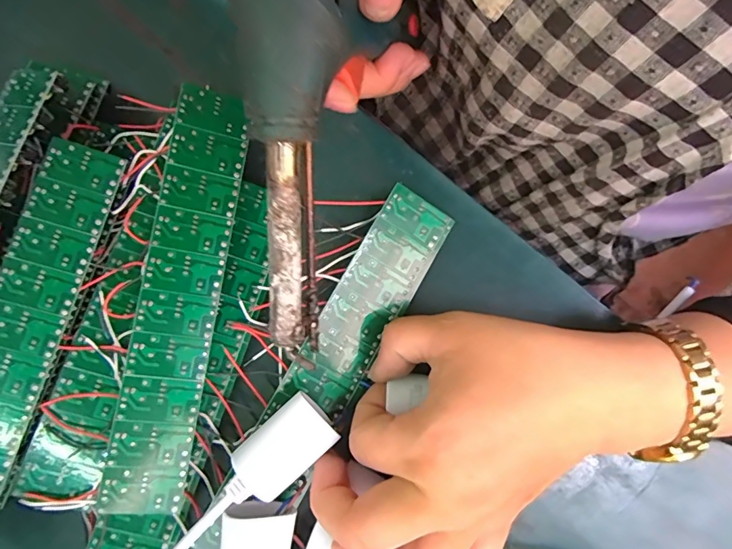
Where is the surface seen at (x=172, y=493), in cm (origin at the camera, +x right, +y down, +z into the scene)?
(-8.9, 10.1, 20.6)

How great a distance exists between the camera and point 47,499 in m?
0.20

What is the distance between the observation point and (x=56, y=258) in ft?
0.69

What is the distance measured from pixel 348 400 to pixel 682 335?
0.15 metres

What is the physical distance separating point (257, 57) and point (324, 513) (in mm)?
174

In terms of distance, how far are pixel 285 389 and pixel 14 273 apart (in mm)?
136

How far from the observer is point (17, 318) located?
205 millimetres

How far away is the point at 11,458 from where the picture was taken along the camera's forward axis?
199 mm

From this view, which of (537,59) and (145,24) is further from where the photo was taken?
(145,24)

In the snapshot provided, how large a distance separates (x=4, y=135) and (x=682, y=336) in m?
0.32

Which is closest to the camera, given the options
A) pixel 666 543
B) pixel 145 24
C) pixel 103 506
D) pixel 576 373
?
pixel 576 373

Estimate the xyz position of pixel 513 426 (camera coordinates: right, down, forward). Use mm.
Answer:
(54, 56, 164)

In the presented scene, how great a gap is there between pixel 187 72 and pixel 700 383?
0.30m

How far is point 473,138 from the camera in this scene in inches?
9.51

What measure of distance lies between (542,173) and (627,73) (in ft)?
0.29

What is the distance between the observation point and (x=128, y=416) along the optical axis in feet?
0.67

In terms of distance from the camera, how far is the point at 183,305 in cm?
21.4

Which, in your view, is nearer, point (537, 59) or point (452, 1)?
point (537, 59)

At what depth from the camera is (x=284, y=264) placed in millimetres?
176

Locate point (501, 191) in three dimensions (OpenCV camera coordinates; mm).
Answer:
(85, -52, 279)

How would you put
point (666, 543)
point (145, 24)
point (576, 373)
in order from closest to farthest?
1. point (576, 373)
2. point (666, 543)
3. point (145, 24)

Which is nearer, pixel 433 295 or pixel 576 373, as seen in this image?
pixel 576 373

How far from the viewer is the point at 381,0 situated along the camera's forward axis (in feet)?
0.59
